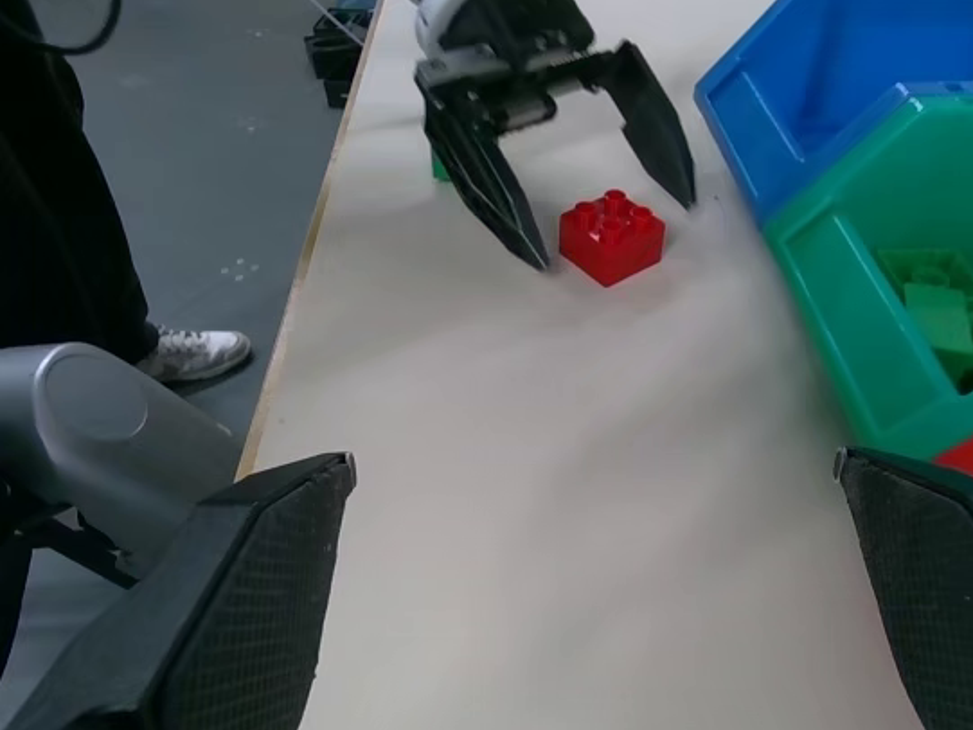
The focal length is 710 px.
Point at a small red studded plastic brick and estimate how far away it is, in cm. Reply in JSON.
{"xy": [608, 236], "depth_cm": 28.2}
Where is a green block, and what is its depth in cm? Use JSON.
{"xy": [941, 313], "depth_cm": 23.3}
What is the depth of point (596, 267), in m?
0.293
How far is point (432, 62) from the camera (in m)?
0.283
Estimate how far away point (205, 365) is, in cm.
115.8
